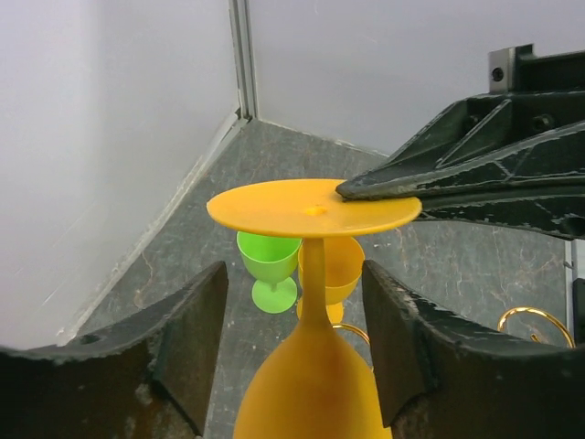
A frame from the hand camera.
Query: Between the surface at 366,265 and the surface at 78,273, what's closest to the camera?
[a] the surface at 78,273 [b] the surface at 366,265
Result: b
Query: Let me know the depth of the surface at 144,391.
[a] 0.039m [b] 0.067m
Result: b
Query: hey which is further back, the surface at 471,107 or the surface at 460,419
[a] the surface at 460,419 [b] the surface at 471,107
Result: b
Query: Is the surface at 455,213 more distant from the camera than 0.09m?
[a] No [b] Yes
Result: b
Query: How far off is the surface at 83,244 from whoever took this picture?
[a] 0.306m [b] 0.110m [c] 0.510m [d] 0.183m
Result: c
